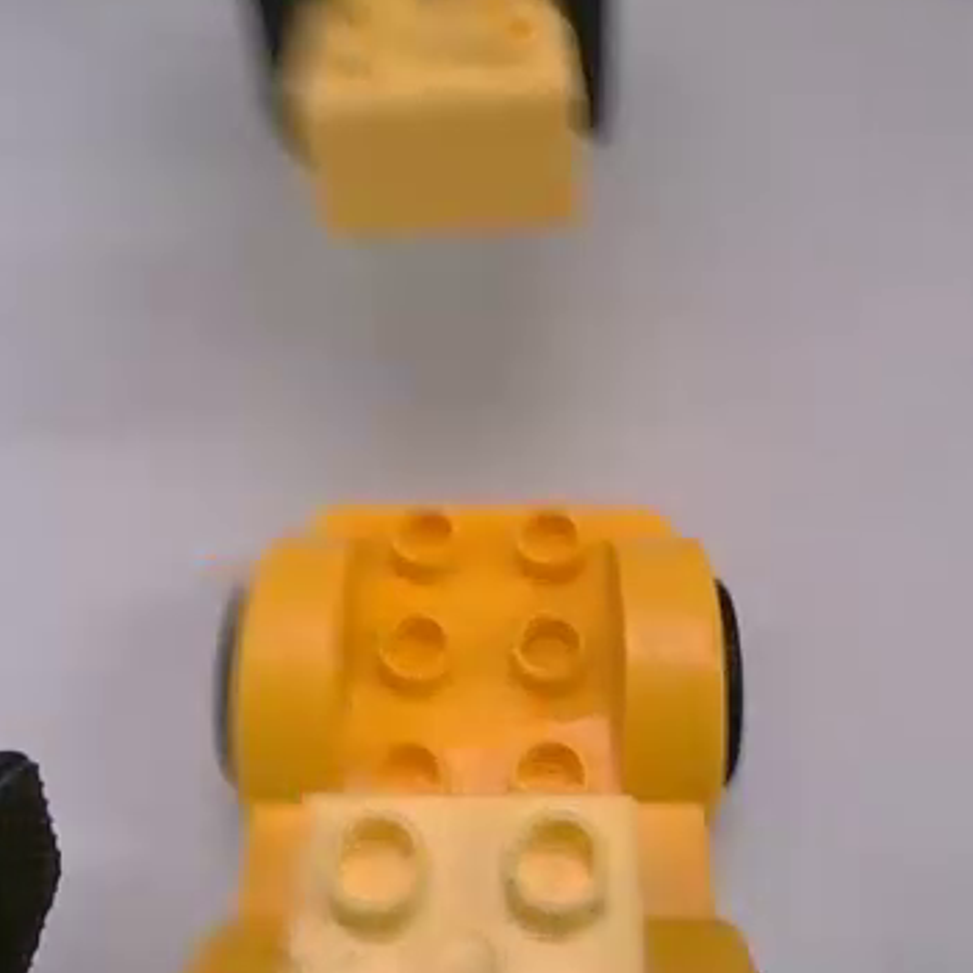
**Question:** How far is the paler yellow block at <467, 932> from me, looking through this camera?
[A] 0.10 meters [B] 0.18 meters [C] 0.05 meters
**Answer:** A

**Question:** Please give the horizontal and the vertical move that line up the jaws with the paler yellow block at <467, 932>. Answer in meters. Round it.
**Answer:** 0.01 meters to the left, 0.01 meters down

